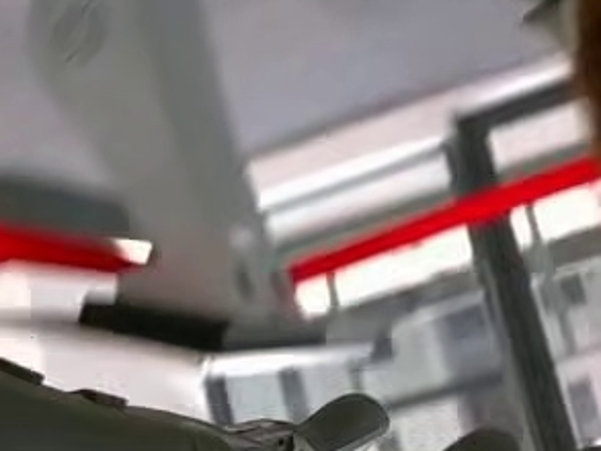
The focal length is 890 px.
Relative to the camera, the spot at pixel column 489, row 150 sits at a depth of 3.65 m.
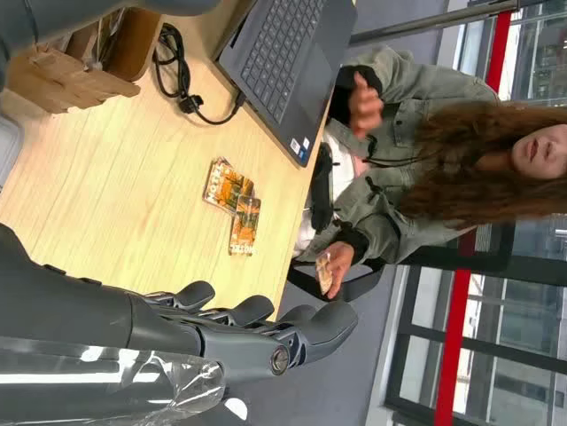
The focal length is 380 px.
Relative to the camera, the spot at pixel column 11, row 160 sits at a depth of 0.29 m.
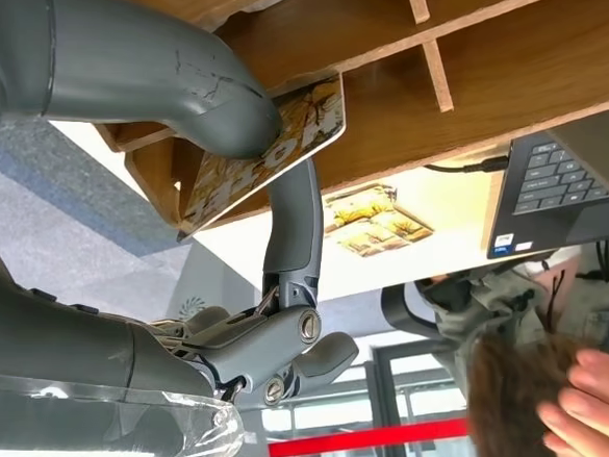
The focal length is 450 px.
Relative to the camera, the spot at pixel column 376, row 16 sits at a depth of 0.13 m.
